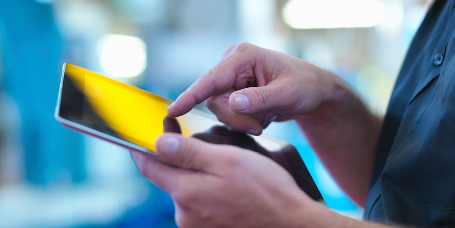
The range from the camera to the tablet at column 151, row 120 is 41.0 cm.
The direct distance between the tablet at column 151, row 120 and the point at column 453, row 170 works out to 25.2 cm.
Seen from the camera, the point at column 247, row 182 lies at a depth of 31.6 cm.
